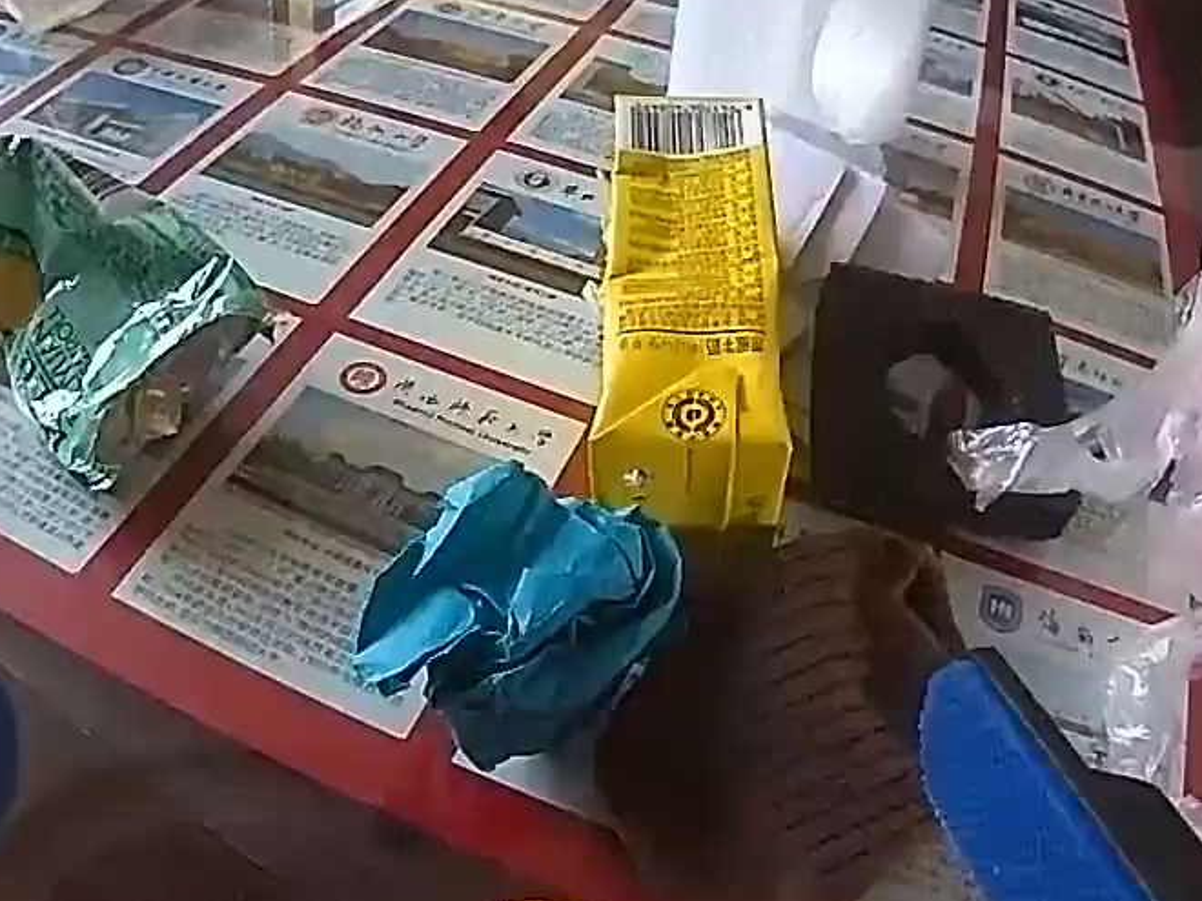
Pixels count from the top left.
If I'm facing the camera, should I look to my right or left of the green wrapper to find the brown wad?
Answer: left
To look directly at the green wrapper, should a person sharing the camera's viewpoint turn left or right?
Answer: left
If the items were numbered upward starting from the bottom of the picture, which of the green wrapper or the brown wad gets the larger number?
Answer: the green wrapper
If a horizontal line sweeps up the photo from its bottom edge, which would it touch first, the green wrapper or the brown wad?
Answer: the brown wad
